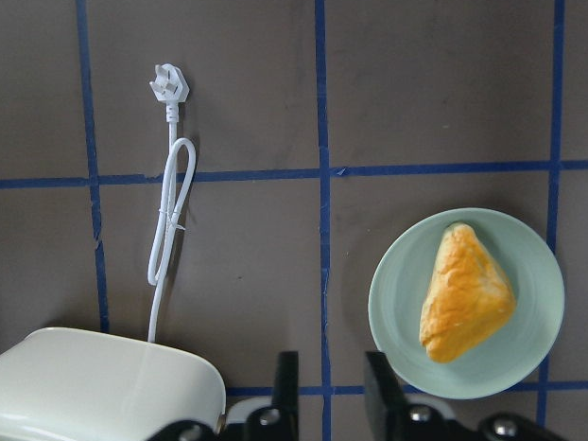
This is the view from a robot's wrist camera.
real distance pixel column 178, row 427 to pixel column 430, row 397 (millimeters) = 437
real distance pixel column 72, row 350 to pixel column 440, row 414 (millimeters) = 419
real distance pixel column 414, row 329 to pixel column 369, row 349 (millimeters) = 54
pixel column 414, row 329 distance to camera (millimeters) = 468
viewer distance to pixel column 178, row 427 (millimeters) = 105
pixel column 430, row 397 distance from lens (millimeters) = 478
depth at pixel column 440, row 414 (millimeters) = 113
